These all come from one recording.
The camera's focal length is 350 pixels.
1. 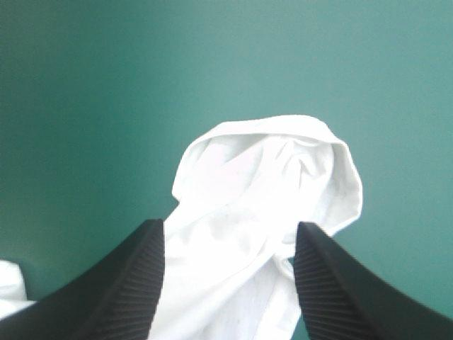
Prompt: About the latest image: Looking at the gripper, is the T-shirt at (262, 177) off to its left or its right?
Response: right

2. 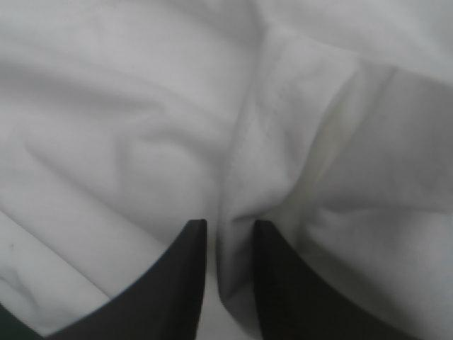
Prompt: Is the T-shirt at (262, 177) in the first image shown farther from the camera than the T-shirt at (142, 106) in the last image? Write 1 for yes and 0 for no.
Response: 1

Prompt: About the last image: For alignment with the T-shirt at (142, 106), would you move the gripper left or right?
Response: left

